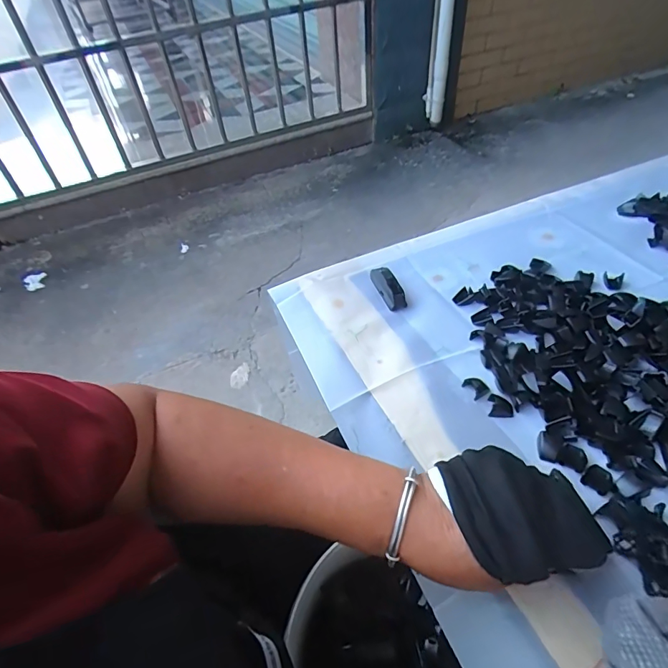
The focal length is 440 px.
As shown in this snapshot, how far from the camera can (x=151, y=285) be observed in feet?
4.254

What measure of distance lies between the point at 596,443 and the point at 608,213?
40.0 centimetres

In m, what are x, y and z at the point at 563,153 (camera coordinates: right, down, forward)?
(0.863, -0.680, 1.645)

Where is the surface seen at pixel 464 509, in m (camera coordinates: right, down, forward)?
(0.080, 0.107, 0.268)

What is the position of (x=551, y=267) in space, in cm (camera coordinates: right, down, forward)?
(26.3, -8.0, 53.0)

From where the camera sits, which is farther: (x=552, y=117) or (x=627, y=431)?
(x=552, y=117)

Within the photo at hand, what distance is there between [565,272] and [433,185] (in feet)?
3.767

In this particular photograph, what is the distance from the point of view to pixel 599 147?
1663mm

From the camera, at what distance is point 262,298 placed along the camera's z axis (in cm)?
124.3

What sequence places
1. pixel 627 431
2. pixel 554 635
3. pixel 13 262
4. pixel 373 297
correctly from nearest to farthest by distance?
1. pixel 554 635
2. pixel 627 431
3. pixel 373 297
4. pixel 13 262

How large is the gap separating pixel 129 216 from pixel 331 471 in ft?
5.042

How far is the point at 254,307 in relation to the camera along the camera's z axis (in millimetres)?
1217

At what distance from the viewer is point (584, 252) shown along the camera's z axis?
0.544 meters

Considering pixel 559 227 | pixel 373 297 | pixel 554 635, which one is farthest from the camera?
pixel 559 227

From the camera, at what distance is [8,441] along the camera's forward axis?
7.58 inches

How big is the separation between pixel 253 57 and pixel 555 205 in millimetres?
1868

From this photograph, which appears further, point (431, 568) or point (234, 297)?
point (234, 297)

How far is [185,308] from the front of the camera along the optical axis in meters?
1.249

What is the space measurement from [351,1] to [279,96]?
0.416 metres

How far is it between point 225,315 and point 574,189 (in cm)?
85.9

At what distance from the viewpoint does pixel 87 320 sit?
4.289 ft

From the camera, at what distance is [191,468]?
11.55 inches

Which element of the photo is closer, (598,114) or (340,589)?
(340,589)
